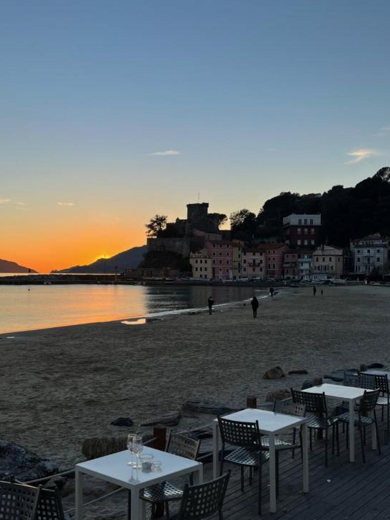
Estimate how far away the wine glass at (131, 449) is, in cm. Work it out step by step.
Endpoints: (131, 433), (132, 464)
True size ≈ 25.5 cm
Size in pixels = √((132 − 131)² + (464 − 433)²) = 31 px
Focal length ≈ 530 px
Distance from the camera = focal length × true size / size in pixels = 530 × 25.5 / 31 = 436.0 cm
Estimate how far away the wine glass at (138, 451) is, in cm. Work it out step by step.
Endpoints: (137, 434), (137, 468)
True size ≈ 26.9 cm
Size in pixels = 468 − 434 = 34 px
Distance from the camera = focal length × true size / size in pixels = 530 × 26.9 / 34 = 419.3 cm
